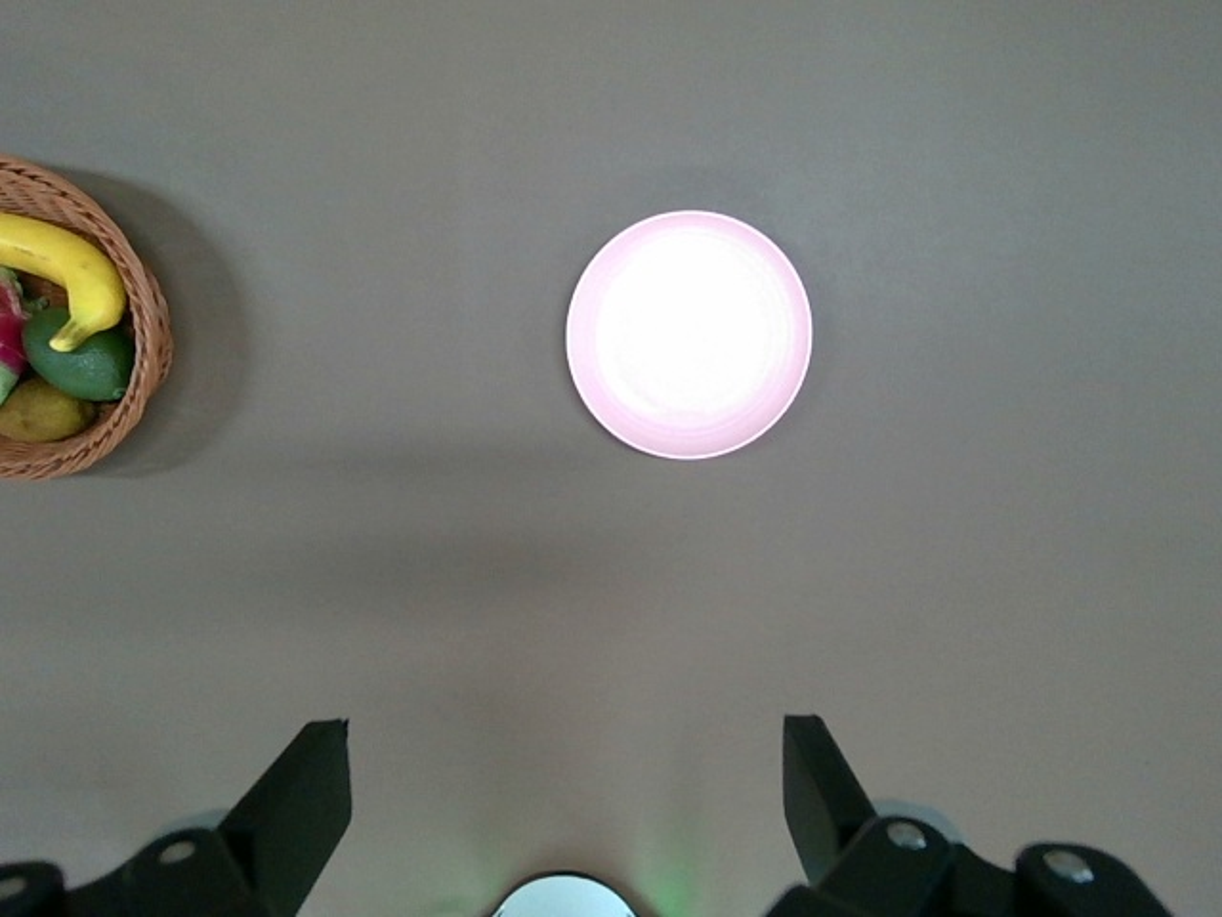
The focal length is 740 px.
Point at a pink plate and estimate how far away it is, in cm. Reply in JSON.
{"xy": [690, 337], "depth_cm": 61.1}
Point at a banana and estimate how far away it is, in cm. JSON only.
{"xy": [56, 270], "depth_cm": 56.0}
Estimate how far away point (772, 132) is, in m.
0.590
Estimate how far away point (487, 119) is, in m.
0.591
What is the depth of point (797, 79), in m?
0.582
